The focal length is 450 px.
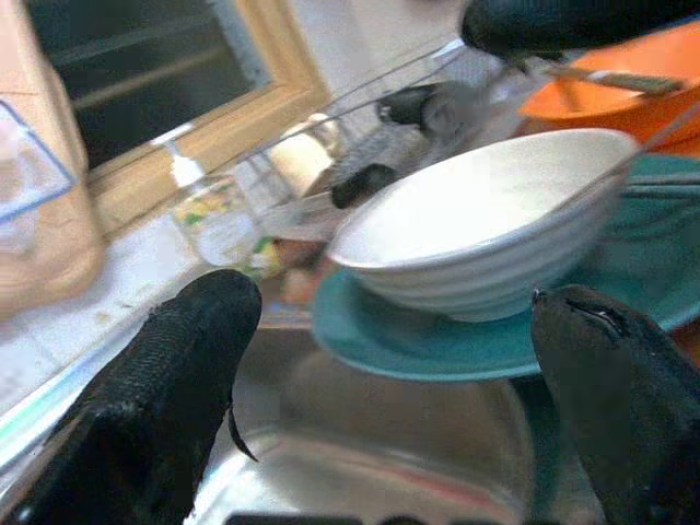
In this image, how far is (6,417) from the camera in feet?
1.351

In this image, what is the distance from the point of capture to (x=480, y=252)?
0.175m

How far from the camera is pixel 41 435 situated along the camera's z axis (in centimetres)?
39.8

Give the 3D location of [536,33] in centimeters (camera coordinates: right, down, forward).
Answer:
(4.8, -6.0, 11.4)

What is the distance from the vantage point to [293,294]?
435 millimetres

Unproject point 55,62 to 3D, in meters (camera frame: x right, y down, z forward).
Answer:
(-0.365, -0.246, 0.535)

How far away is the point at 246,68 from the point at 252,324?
2.455 feet

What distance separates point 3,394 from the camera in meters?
0.419

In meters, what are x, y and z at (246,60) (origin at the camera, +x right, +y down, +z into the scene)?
(-0.180, -0.342, 0.739)

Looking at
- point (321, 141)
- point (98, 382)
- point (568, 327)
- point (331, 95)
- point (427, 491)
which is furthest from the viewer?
point (331, 95)

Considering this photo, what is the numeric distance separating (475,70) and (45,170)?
1.735ft

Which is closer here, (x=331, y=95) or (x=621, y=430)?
(x=621, y=430)

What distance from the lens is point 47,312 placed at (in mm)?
447

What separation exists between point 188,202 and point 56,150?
155 mm

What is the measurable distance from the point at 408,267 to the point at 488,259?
33 millimetres

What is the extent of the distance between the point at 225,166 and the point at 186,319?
588 millimetres

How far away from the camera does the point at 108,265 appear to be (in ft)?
1.616

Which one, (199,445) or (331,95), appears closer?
(199,445)

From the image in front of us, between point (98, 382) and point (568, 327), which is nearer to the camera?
point (98, 382)

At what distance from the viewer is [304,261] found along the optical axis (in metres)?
0.493

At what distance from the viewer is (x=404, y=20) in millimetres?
805

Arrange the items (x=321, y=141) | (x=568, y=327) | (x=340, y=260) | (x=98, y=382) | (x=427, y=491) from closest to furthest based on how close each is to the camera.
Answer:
(x=98, y=382) → (x=568, y=327) → (x=340, y=260) → (x=427, y=491) → (x=321, y=141)
